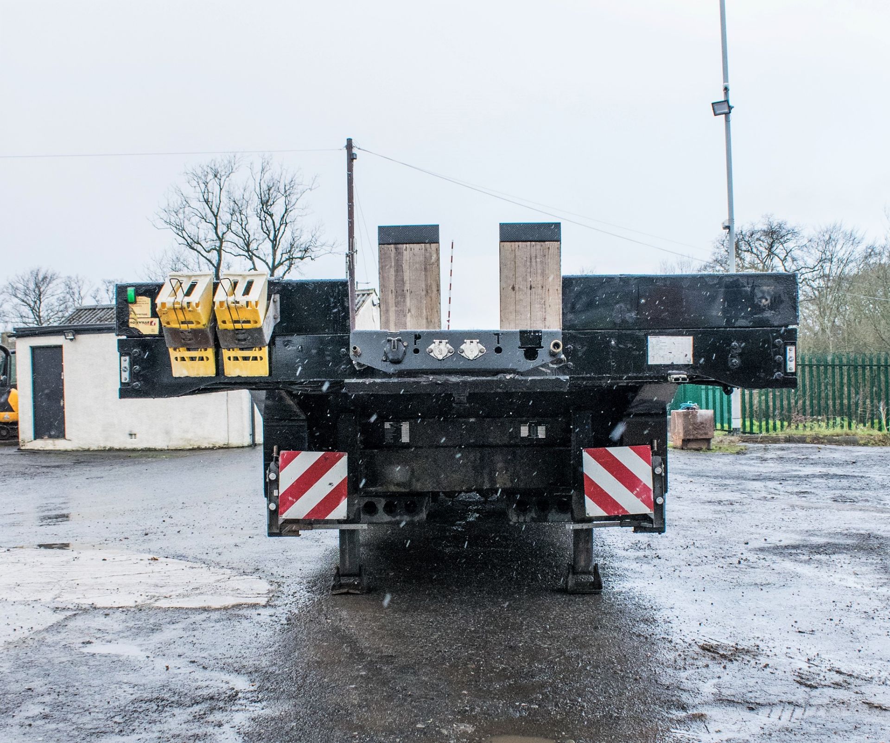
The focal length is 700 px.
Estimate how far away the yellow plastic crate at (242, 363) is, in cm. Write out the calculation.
Opposite edges: (223, 363), (268, 361)
Physical span ≈ 25.6 cm
Span in the image = √((268 - 223)² + (363 - 361)²) = 45 px
Depth = focal length · physical span / span in the image = 700 · 25.6 / 45 = 398.2 cm
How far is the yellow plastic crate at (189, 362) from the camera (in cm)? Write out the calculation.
Opposite edges: (170, 362), (215, 362)
Physical span ≈ 25.7 cm
Span in the image = 215 - 170 = 45 px
Depth = focal length · physical span / span in the image = 700 · 25.7 / 45 = 399.8 cm
